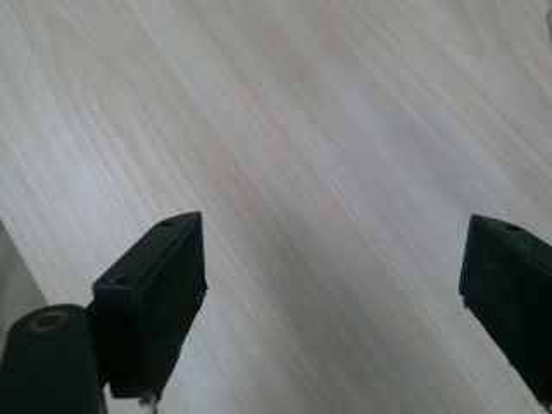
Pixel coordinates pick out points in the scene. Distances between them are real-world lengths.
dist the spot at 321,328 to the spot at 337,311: 1 cm.
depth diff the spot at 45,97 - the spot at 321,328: 3 cm.
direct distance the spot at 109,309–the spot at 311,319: 11 cm.
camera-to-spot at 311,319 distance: 16 cm.
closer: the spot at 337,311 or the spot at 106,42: The spot at 337,311.
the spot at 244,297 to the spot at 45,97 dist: 14 cm.
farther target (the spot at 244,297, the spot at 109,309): The spot at 244,297.
